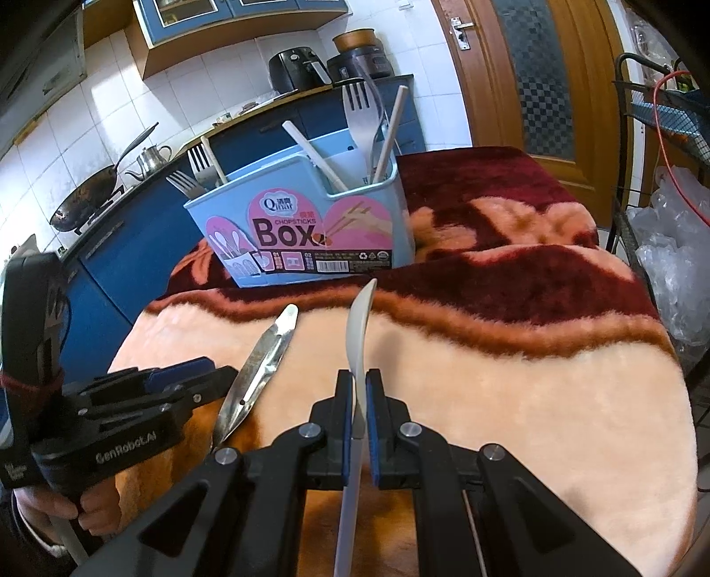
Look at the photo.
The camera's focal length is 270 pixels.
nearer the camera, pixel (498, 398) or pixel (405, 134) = pixel (498, 398)
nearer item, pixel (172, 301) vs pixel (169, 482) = pixel (169, 482)
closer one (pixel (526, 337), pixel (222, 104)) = pixel (526, 337)
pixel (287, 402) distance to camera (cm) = 15.2
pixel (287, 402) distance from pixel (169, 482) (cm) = 11.2
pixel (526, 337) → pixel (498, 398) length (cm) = 4.1
